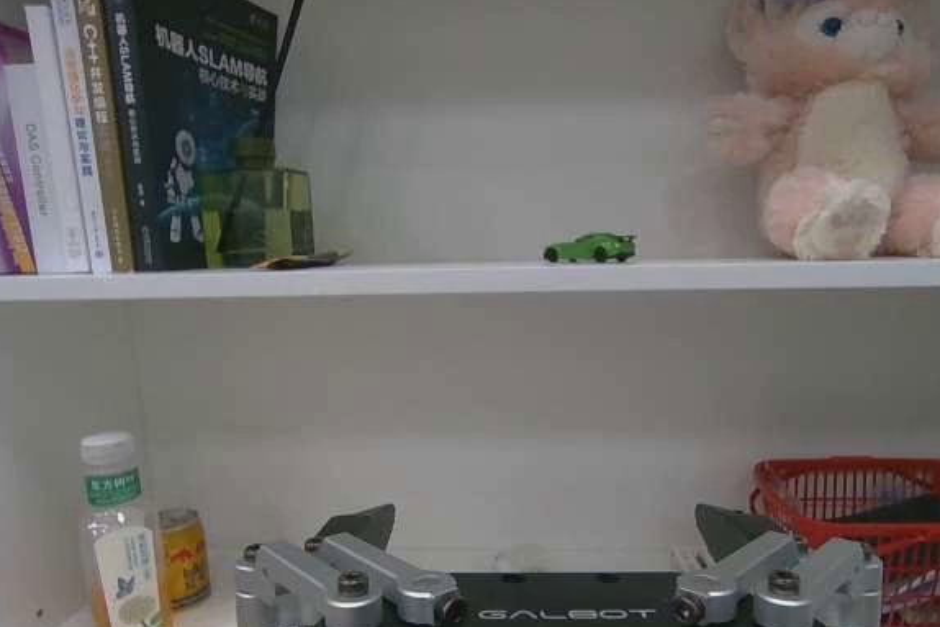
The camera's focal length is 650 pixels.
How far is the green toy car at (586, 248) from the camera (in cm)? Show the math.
True size ~ 7.8 cm
Edge pixels: (546, 248), (636, 248)
Size in pixels = 636 - 546 = 90 px
Depth = focal length * true size / size in pixels = 650 * 7.8 / 90 = 56.3 cm
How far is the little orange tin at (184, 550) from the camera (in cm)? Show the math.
True size ~ 9.6 cm
Edge pixels: (180, 510), (190, 604)
Size in pixels = sqrt((190 - 180)**2 + (604 - 510)**2) = 95 px
Depth = focal length * true size / size in pixels = 650 * 9.6 / 95 = 65.7 cm
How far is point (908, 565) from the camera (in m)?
0.569
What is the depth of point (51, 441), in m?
0.621
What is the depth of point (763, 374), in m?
0.717
